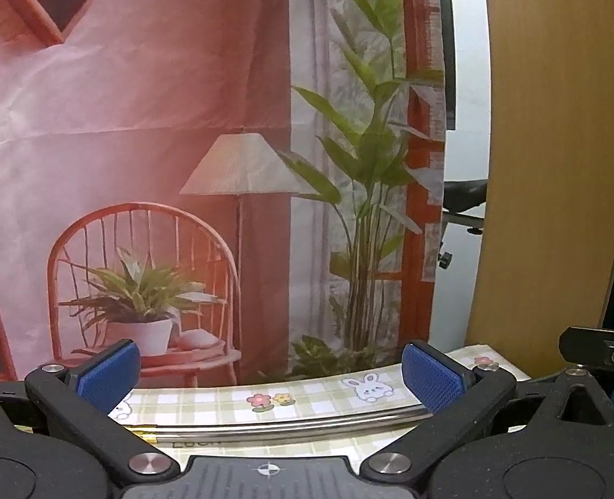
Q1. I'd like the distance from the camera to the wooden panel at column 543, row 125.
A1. Around 697 millimeters

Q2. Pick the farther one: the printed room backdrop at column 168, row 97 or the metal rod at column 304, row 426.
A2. The printed room backdrop

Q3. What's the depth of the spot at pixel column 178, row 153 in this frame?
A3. Around 748 millimeters

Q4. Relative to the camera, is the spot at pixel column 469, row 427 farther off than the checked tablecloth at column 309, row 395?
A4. Nope

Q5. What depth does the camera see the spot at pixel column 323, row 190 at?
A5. Around 865 millimeters

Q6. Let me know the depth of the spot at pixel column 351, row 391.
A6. Around 709 millimeters

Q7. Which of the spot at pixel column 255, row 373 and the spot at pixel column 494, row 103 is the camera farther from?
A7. The spot at pixel column 255, row 373

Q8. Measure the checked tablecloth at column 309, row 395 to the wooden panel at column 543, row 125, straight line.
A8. Around 698 millimeters

